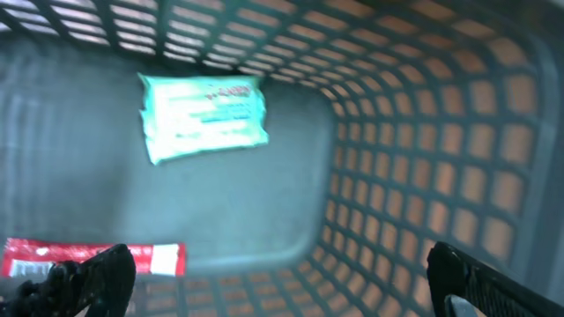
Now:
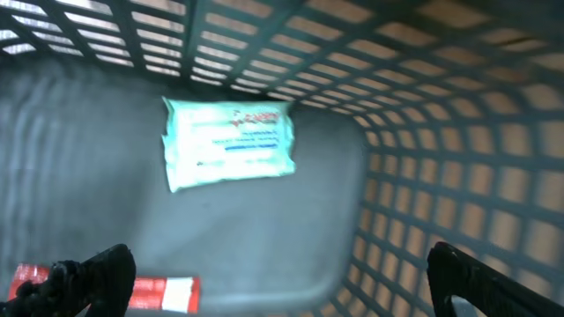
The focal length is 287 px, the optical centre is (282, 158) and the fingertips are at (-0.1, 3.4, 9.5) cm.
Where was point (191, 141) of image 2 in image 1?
[169, 115]
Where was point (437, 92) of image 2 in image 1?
[387, 60]
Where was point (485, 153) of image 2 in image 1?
[430, 115]
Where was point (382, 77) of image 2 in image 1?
[338, 47]
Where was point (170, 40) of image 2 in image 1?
[142, 16]
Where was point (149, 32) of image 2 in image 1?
[122, 7]
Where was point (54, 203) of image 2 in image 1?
[38, 178]
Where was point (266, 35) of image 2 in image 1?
[231, 9]
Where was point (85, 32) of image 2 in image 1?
[58, 8]
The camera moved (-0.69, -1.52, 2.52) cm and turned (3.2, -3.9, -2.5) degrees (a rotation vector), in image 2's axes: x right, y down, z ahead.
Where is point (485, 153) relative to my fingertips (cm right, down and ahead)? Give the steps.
Same point in image 1: (430, 115)
Lens distortion: small
Corrected for the turn = (430, 115) rotated by (-3.2, 3.9, 2.5) degrees = (456, 137)
Shift in x = 456 − 485 = -29 px
Pixels from centre = 456 − 282 = 174 px
Depth = (focal length × move right − pixels from centre × move ahead) ÷ shift = (287 × (-0.69) − 174 × 2.52) ÷ (-29) = (-198.03 − 438.48) ÷ (-29) = -636.51 ÷ (-29) = 21.9 cm
Right of the camera ≈ 15.7 cm
Down from the camera ≈ -0.4 cm
Offset = (right, down, depth) − fingertips = (15.7, -0.4, 21.9) − (-0.1, 3.4, 9.5) = (15.8, -3.8, 12.4) cm
Between the fingers? no
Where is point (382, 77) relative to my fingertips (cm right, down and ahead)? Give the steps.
Same point in image 1: (338, 47)
Lens distortion: small
Corrected for the turn = (338, 47) rotated by (-3.2, 3.9, 2.5) degrees = (362, 66)
Shift in x = 362 − 382 = -20 px
Pixels from centre = 362 − 282 = 80 px
Depth = (focal length × move right − pixels from centre × move ahead) ÷ shift = (287 × (-0.69) − 80 × 2.52) ÷ (-20) = (-198.03 − 201.6) ÷ (-20) = -399.63 ÷ (-20) = 20.0 cm
Right of the camera = (x − centre x) × depth ÷ focal length = (382 − 282) × 20.0 ÷ 287 = 7.0 cm
Down from the camera = (y − centre y) × depth ÷ focal length = (77 − 158) × 20.0 ÷ 287 = -5.6 cm
Offset = (right, down, depth) − fingertips = (7.0, -5.6, 20.0) − (-0.1, 3.4, 9.5) = (7.1, -9.0, 10.5) cm
Between the fingers? no
